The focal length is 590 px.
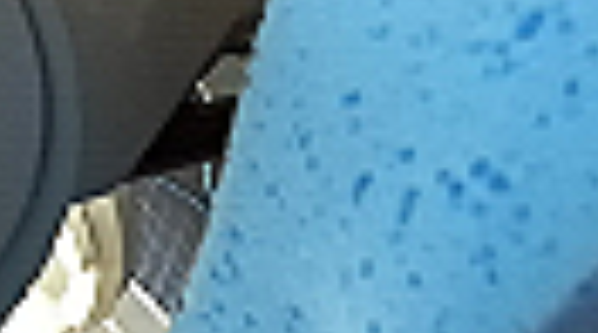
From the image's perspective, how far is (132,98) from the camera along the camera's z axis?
18.8 cm

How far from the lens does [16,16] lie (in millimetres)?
127

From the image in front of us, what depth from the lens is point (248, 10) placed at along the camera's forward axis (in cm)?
22.0

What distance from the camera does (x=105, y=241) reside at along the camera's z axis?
0.648m

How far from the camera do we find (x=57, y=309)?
710mm

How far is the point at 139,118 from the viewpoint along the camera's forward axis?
190mm

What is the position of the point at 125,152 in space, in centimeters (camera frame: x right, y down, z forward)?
(-5.3, -0.4, 18.7)

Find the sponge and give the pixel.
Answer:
(533, 180)

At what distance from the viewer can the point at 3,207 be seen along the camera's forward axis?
0.127 m

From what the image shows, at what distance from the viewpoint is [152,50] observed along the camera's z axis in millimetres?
192

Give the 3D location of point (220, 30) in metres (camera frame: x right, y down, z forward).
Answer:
(-0.027, -0.047, 0.211)
